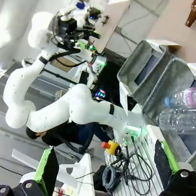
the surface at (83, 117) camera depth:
82.2 cm
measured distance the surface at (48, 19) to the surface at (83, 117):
46.8 cm
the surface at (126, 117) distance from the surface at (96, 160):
169.6 cm
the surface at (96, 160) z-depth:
243.7 cm
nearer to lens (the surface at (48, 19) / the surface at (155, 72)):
the surface at (155, 72)
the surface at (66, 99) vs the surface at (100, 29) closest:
the surface at (66, 99)
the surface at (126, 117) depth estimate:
93.2 cm
